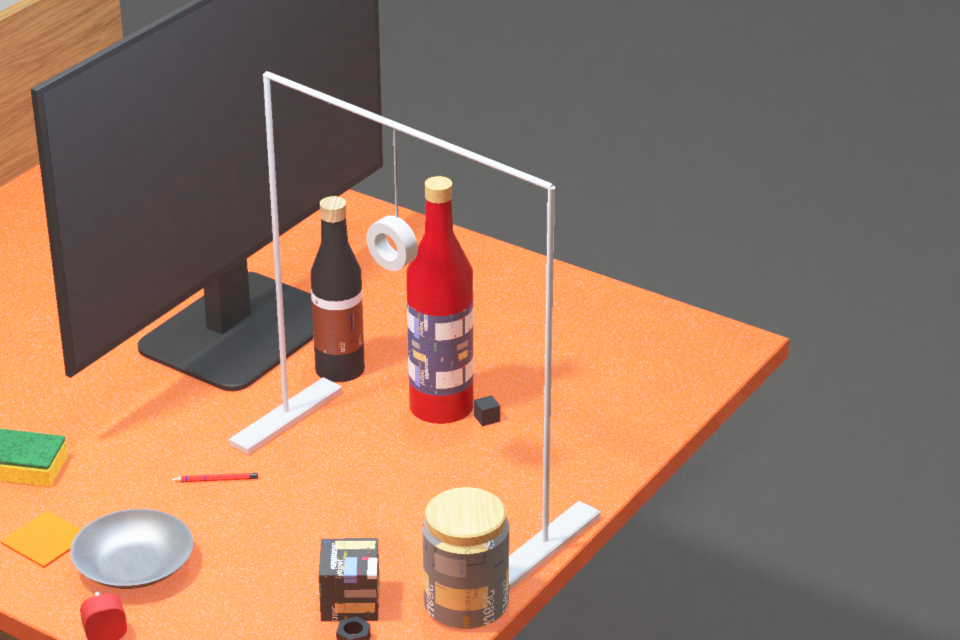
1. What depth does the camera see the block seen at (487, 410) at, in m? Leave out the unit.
2.67
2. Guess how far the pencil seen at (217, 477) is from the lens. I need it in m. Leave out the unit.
2.59
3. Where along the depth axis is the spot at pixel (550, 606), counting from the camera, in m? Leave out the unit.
3.58
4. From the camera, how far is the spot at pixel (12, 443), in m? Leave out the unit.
2.60
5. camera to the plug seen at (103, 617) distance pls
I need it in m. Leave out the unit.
2.34
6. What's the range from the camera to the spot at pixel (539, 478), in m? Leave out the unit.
2.60
